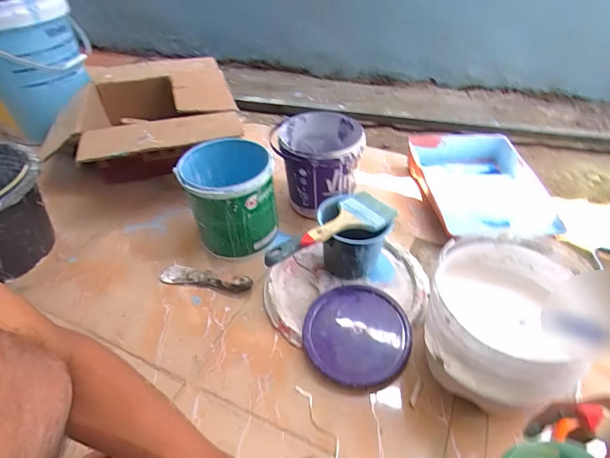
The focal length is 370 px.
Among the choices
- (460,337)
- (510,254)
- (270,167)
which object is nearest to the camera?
(460,337)

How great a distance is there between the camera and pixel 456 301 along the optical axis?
24.36 inches

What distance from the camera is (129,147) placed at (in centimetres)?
83.9

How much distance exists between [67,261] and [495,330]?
0.852 meters

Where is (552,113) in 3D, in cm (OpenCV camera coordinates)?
(88.2, -41.3, 126.9)

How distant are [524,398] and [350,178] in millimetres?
524

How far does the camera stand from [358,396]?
583mm

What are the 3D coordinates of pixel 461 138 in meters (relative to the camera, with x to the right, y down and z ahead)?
(0.429, -0.246, 0.989)

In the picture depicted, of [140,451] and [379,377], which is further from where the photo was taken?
[379,377]

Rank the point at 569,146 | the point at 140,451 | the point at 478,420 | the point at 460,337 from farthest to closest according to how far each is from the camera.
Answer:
the point at 569,146 > the point at 478,420 > the point at 460,337 > the point at 140,451

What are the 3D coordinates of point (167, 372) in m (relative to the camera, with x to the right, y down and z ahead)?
(-0.223, 0.235, 0.629)

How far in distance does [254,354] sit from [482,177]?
0.733 m

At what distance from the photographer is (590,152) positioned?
105.4cm

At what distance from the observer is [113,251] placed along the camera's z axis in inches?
33.74

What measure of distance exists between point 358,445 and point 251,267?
39.7 cm

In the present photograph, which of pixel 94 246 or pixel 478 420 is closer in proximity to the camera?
pixel 478 420

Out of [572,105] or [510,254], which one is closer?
[510,254]

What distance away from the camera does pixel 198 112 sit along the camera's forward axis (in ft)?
3.099

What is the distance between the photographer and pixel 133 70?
125.1cm

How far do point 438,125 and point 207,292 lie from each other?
0.857m

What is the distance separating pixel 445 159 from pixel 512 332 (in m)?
0.600

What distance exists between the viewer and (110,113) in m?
1.178

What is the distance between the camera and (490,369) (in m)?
0.466
